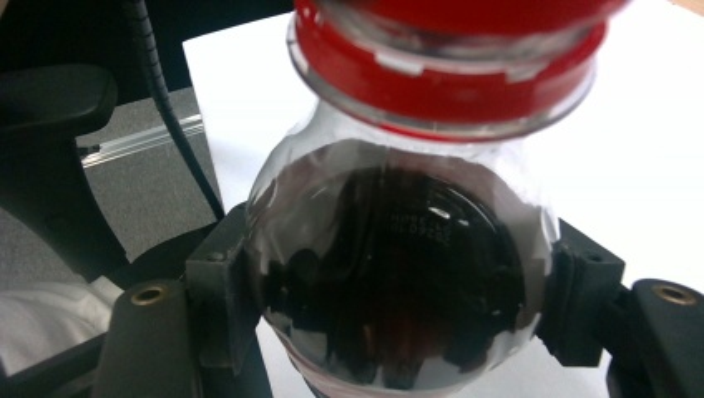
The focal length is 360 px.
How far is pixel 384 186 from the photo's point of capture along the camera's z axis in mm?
68

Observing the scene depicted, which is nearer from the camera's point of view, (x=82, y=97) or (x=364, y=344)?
(x=364, y=344)

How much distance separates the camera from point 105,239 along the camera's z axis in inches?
15.46

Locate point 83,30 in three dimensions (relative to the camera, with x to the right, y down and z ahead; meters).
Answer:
(-0.425, -0.268, 0.570)

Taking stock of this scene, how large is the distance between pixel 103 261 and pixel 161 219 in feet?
2.150

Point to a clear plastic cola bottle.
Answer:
[399, 281]

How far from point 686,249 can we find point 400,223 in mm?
247

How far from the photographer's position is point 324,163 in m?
0.072

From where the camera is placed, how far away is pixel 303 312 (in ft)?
0.237

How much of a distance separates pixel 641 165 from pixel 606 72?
11.3 cm

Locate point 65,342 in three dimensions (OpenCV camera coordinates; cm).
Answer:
(-17.7, 8.9, 22.1)

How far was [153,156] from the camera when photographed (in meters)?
1.158

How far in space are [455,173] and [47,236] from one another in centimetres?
42.7

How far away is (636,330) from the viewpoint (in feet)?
0.199

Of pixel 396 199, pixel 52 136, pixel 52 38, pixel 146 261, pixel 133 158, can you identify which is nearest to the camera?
pixel 396 199

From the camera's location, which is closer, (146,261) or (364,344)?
(364,344)

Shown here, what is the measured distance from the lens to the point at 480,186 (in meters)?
0.069

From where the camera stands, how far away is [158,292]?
68mm
